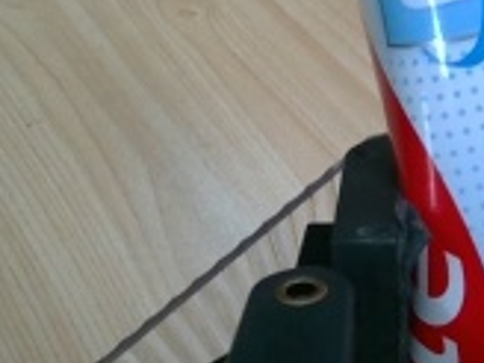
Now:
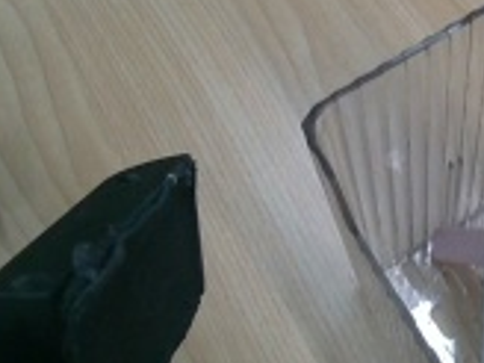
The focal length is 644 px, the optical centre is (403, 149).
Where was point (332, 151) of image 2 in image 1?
out of view
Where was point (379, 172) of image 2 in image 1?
out of view
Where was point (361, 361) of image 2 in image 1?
out of view
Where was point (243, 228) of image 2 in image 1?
out of view
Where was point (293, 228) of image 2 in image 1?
out of view
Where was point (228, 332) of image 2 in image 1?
out of view
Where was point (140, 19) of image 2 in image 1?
out of view
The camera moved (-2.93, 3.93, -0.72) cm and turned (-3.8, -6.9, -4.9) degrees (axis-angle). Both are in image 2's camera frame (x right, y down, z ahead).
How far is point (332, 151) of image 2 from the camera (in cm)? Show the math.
Match in image 1: out of view, so can't triangulate
Depth ≈ 15.5 cm
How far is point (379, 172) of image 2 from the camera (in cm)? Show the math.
Match in image 1: out of view, so can't triangulate
Depth ≈ 17.8 cm
